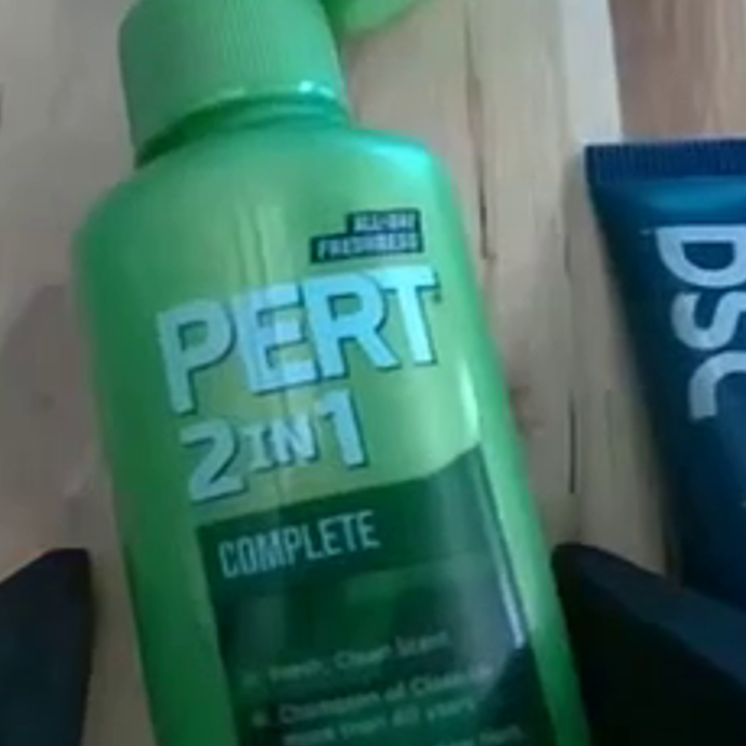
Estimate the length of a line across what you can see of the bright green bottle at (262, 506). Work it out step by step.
Real span ≈ 3.4 cm
Opposite edges: (120, 535), (517, 455)
Span in pixels = √((517 - 120)² + (535 - 455)²) = 405 px
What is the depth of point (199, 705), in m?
0.08
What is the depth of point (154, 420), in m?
0.09
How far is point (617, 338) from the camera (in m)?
0.11
